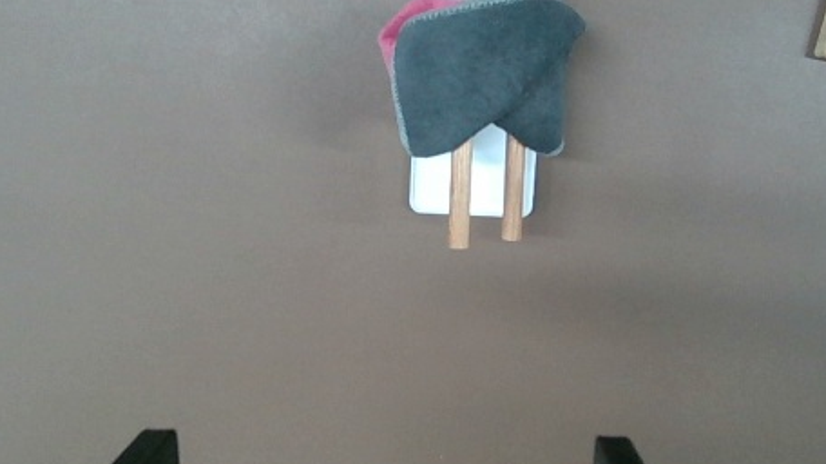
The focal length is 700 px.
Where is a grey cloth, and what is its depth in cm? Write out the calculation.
Position in the image: (482, 60)
Edges: (393, 74), (564, 74)
Size in pixels = 564 - 393 = 171 px
Actual size: about 12.2 cm
Distance from the camera = focal length * actual size / size in pixels = 700 * 12.2 / 171 = 49.9 cm
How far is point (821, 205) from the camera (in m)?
0.613
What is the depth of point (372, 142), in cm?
61.0
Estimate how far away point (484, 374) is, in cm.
64.7
